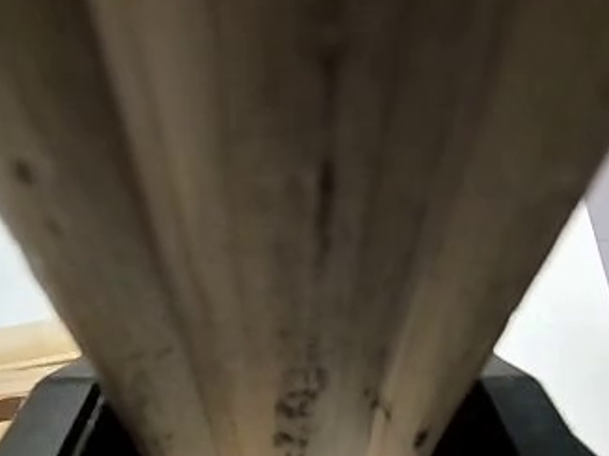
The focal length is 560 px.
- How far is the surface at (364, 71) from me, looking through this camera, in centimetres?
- approx. 4.0 cm
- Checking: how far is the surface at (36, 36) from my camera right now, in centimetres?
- approx. 3.8 cm
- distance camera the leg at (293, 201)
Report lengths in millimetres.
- approx. 45 mm
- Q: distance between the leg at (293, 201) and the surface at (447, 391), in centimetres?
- approx. 3.3 cm
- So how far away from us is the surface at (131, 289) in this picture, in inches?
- approx. 2.0 in
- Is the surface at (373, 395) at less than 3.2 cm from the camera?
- no
